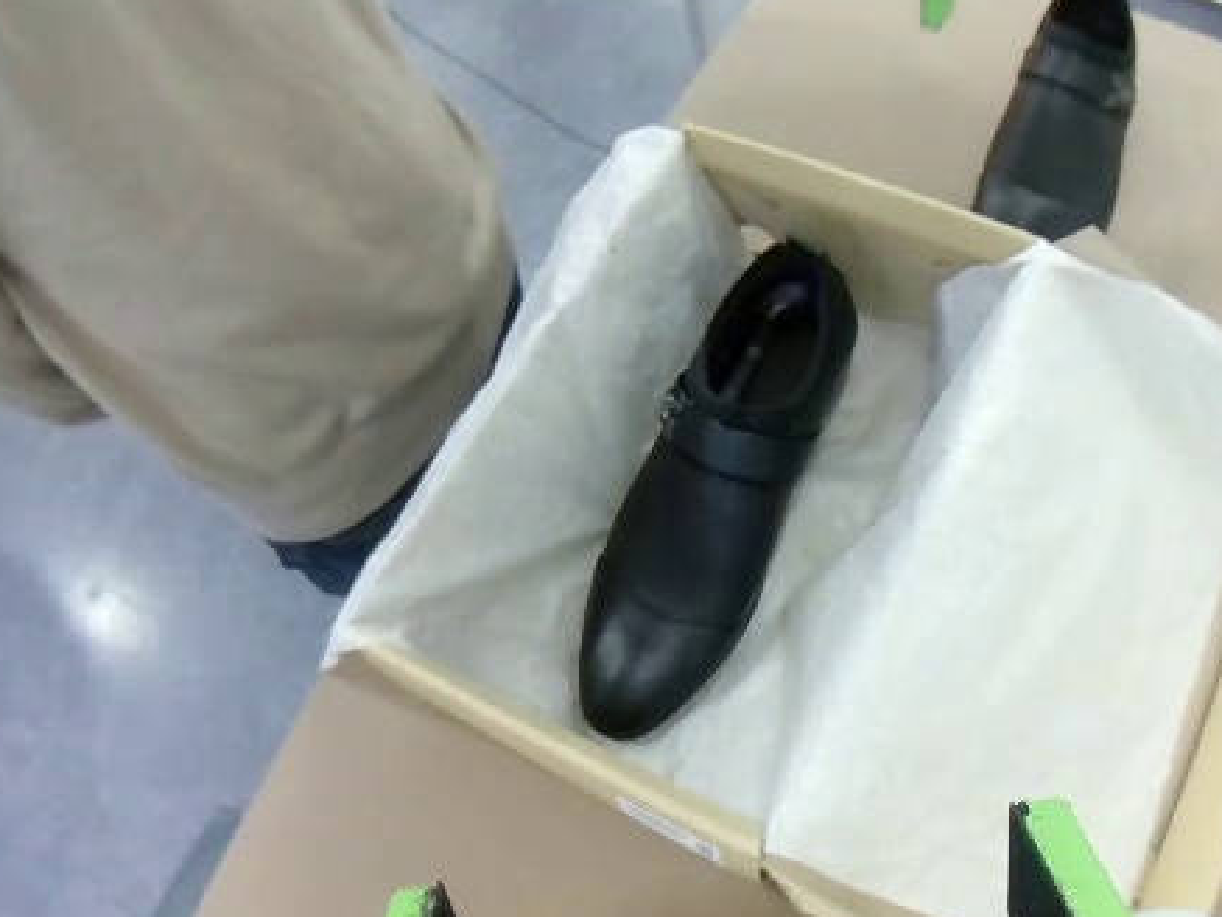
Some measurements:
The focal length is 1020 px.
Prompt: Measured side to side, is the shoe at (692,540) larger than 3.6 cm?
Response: yes

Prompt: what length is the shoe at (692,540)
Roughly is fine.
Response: around 27 cm

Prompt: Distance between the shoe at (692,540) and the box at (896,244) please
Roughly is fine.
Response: around 20 cm

